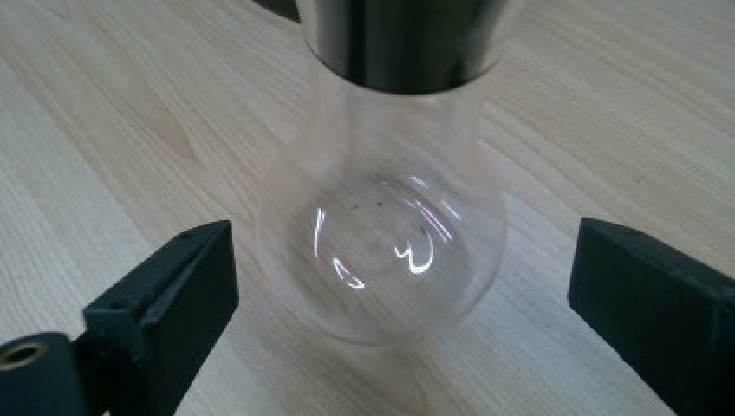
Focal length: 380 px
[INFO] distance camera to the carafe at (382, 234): 16.8 centimetres
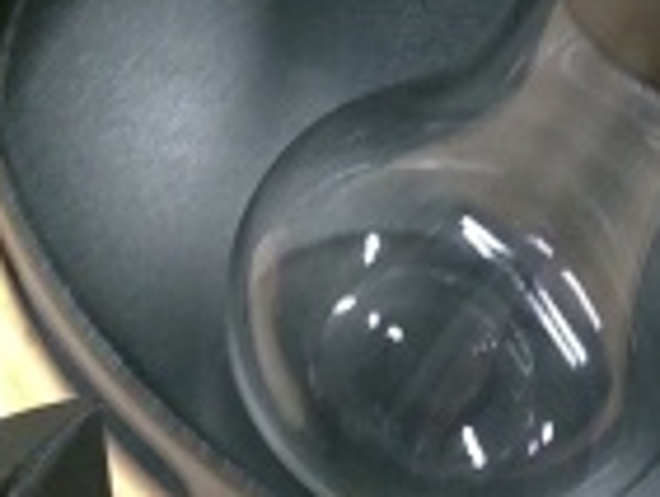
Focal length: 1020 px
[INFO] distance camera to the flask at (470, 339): 16.9 centimetres
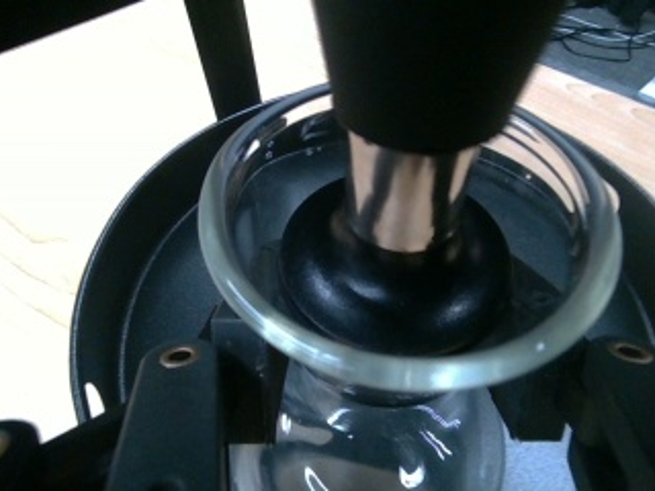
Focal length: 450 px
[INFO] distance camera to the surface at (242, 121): 23.8 centimetres
